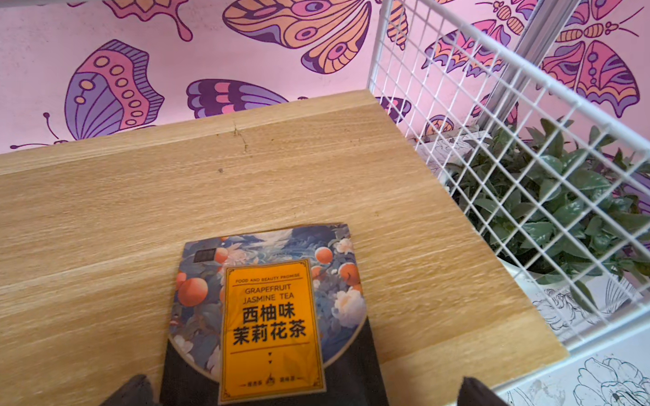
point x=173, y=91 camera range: 41.4 centimetres
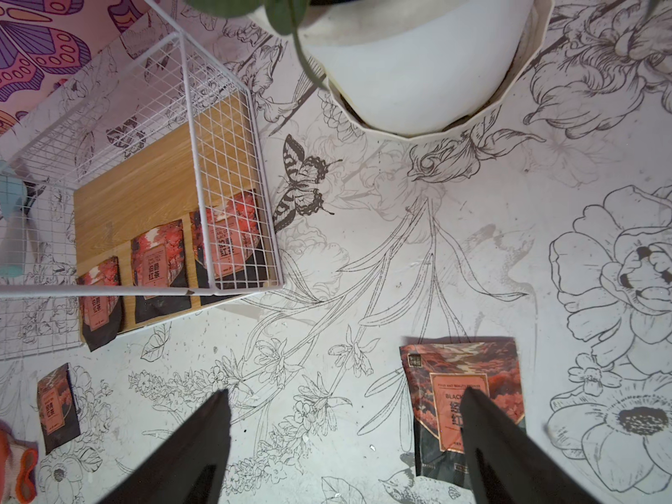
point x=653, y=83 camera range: 16.7 centimetres
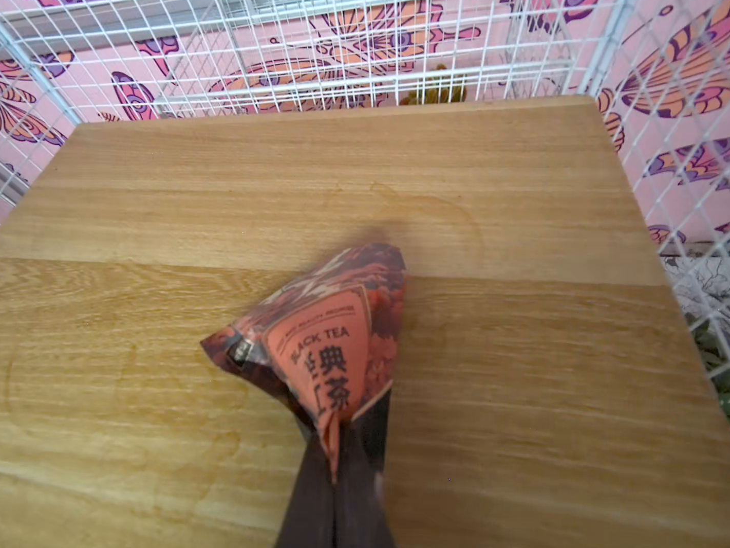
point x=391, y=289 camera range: 10.7 centimetres
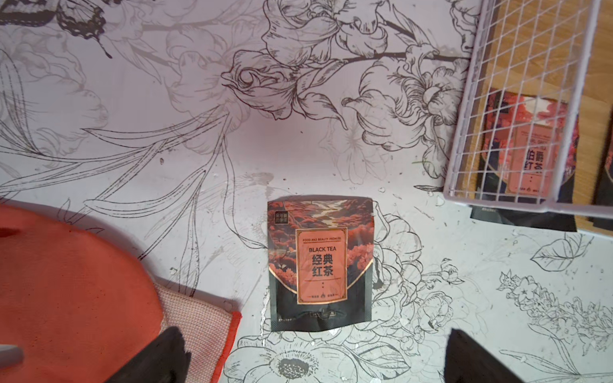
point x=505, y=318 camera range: 21.4 centimetres
